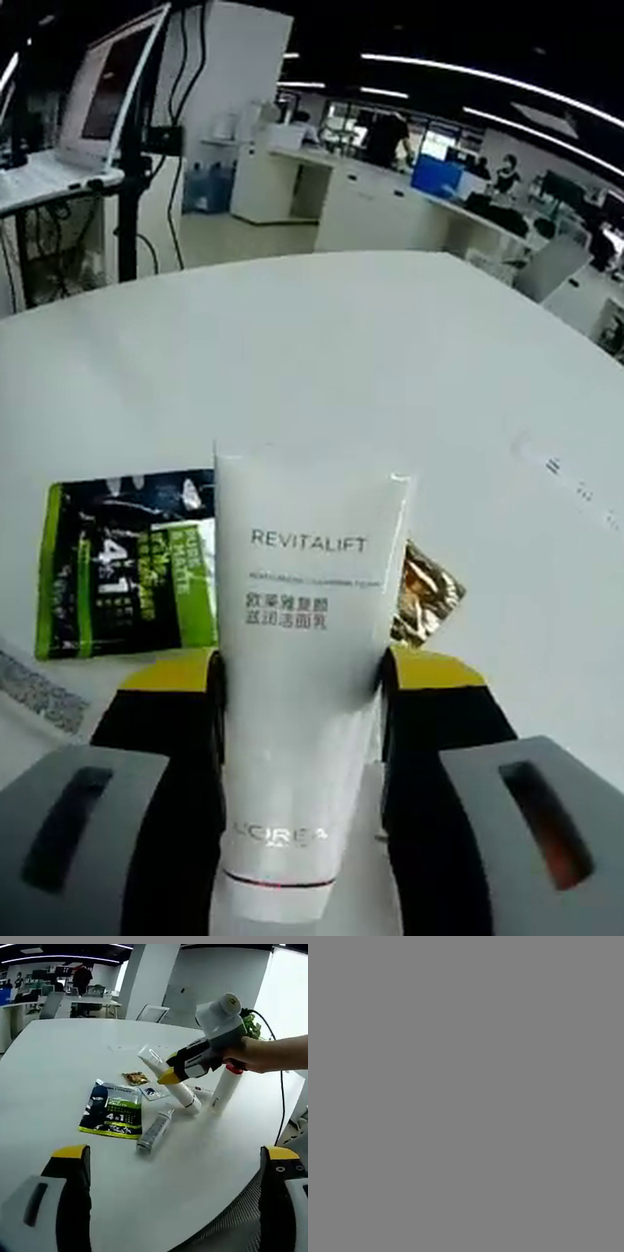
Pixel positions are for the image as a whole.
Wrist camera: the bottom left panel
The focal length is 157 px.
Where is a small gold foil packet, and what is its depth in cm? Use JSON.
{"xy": [134, 1079], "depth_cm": 42.1}
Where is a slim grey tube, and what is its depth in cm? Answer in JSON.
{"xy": [154, 1130], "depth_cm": 25.1}
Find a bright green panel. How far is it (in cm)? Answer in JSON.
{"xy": [112, 1109], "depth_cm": 29.5}
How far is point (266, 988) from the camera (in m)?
2.050
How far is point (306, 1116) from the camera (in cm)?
124.3
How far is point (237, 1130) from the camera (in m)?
0.351
